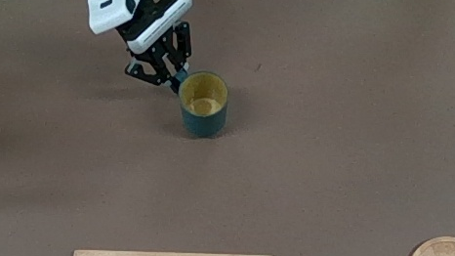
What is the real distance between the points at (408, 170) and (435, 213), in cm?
8.5
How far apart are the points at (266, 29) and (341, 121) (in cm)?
22.8
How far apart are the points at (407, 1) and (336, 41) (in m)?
0.169
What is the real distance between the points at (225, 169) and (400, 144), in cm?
31.5
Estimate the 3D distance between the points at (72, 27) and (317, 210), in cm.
57.0
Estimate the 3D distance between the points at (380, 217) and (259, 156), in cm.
22.9
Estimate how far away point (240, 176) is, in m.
1.121
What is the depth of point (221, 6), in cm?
123.8
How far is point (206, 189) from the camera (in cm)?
111.3
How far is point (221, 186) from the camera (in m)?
1.114
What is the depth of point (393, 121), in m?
1.151
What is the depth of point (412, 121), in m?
1.151
